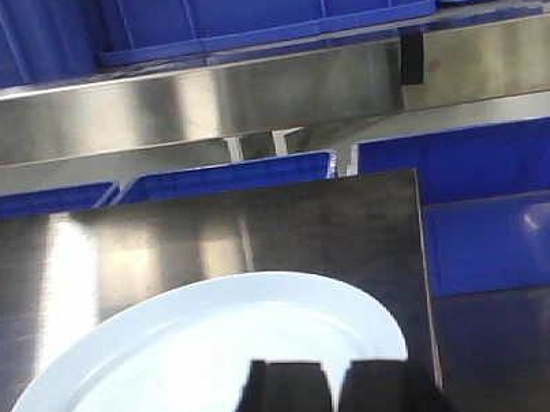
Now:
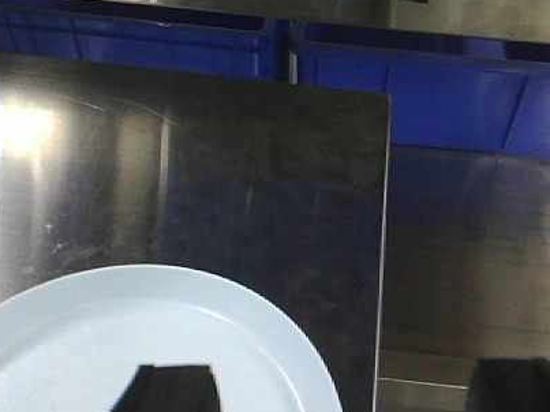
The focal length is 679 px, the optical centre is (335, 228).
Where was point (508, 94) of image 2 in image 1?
out of view
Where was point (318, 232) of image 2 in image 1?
[367, 250]
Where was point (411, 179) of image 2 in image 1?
[482, 320]
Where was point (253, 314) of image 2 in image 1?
[316, 290]
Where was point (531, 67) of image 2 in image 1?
out of view
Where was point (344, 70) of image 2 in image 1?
hidden
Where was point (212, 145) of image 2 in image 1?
[272, 220]
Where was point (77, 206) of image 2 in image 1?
[169, 273]
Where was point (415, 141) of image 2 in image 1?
[478, 287]
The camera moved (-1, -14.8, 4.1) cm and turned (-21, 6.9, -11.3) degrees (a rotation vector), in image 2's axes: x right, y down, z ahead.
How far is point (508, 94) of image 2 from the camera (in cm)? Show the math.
In image 1: out of view, so can't triangulate
Estimated depth ≈ 101.1 cm
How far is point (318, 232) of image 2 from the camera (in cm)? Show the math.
In image 1: (367, 250)
Lens distortion: small
Without the rotation = (367, 250) rotated by (21, -6.9, 11.3) degrees = (305, -9)
Parallax in y = -9 - 232 = -241 px
Pixels from centre = -9 - 228 = -237 px
Depth = (focal length * move down - pixels from centre * move ahead) / parallax = (679 * (-14.8) - (-237) * 4.1) / (-241) = (-10049.2 - (-971.7)) / (-241) = -9077.5 / (-241) = 37.7 cm
